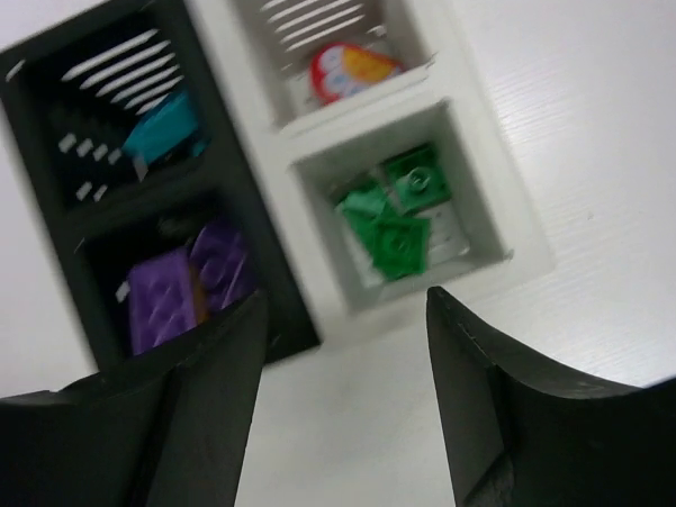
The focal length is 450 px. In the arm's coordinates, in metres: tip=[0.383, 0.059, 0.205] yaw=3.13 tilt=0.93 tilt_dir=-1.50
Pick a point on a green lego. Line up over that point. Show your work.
Green lego: pixel (413, 172)
Going straight down, the gripper lands at: (378, 282)
Gap right in the image ≈ 0.023 m
Gap up in the image ≈ 0.069 m
Image right, in the arm's axes = (cos(yaw), sin(yaw)) = (cos(3.13), sin(3.13)) = (-1.000, 0.012)
Image up, in the arm's axes = (-sin(yaw), cos(yaw)) = (-0.012, -1.000)
Move = gap right × image right + gap up × image up = 0.023 × (-1.000, 0.012) + 0.069 × (-0.012, -1.000) = (-0.024, -0.069) m
Goal = tip + move = (0.383, 0.059) + (-0.024, -0.069) = (0.359, -0.010) m
Distance to move = √((-0.024)² + (-0.069)²) = 0.073 m
Already lined up (within 0.02 m)? 0.073 ≥ 0.02, so no
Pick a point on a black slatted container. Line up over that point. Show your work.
Black slatted container: pixel (81, 82)
Going straight down, the gripper lands at: (378, 282)
Gap right in the image ≈ -0.153 m
Gap up in the image ≈ 0.111 m
Image right, in the arm's axes = (cos(yaw), sin(yaw)) = (cos(3.13), sin(3.13)) = (-1.000, 0.012)
Image up, in the arm's axes = (-sin(yaw), cos(yaw)) = (-0.012, -1.000)
Move = gap right × image right + gap up × image up = -0.153 × (-1.000, 0.012) + 0.111 × (-0.012, -1.000) = (0.152, -0.113) m
Goal = tip + move = (0.383, 0.059) + (0.152, -0.113) = (0.535, -0.054) m
Distance to move = √(0.152² + (-0.113)²) = 0.189 m
Already lined up (within 0.02 m)? 0.189 ≥ 0.02, so no
